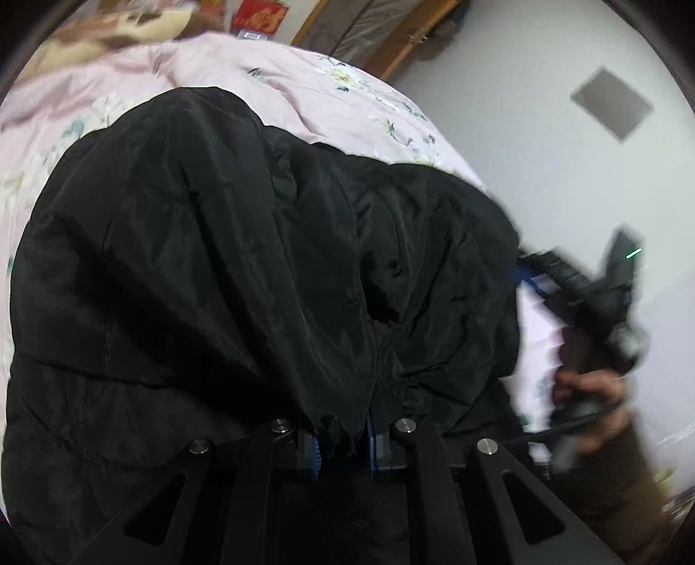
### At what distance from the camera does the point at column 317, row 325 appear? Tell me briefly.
11.6 cm.

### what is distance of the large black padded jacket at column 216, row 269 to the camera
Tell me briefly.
9.5 cm or so.

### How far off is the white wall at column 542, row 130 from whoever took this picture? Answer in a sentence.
I'd estimate 86.5 cm.

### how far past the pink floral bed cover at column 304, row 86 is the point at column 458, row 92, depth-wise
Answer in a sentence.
The point at column 458, row 92 is 85.3 cm farther back.

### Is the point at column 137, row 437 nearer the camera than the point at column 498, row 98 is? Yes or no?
Yes.

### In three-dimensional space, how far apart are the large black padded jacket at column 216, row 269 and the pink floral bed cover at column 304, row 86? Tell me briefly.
About 56.2 cm, straight-line.

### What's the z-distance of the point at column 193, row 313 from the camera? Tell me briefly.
About 9.1 cm.

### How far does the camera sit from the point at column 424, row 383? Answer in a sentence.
It's roughly 15.8 cm from the lens.

